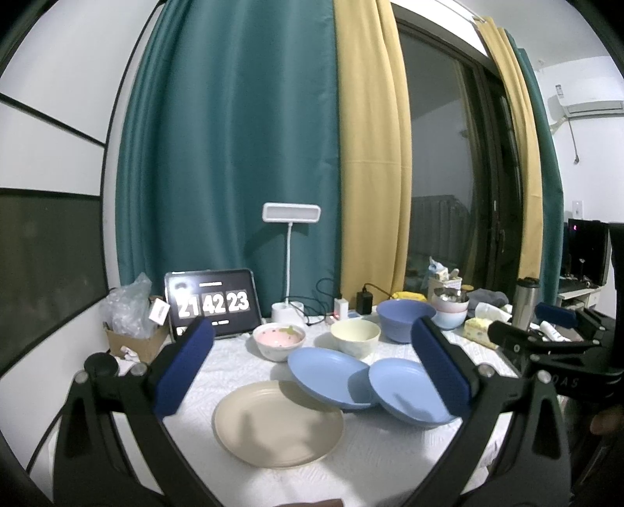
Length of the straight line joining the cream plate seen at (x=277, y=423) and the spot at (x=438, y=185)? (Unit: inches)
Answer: approx. 57.8 inches
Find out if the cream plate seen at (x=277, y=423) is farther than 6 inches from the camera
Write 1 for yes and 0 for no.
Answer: 1
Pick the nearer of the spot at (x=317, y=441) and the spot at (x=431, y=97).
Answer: the spot at (x=317, y=441)
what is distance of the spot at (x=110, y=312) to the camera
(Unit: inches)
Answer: approx. 14.1 inches
